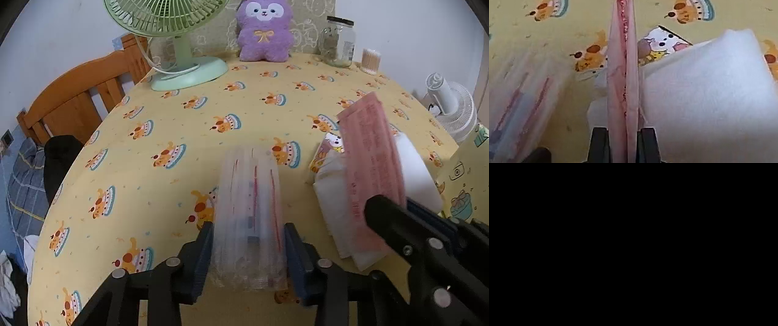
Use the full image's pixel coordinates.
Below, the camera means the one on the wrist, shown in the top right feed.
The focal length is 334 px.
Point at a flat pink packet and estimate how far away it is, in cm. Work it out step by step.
Position in the image: (624, 83)
Endpoints: (606, 103), (639, 103)
Size in the image = 639 - 606 = 33 px
Real size ~ 1.1 cm
Depth = focal length * real size / size in the image = 334 * 1.1 / 33 = 11.1 cm
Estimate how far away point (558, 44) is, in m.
0.240
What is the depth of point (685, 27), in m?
0.230
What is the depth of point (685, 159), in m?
0.128
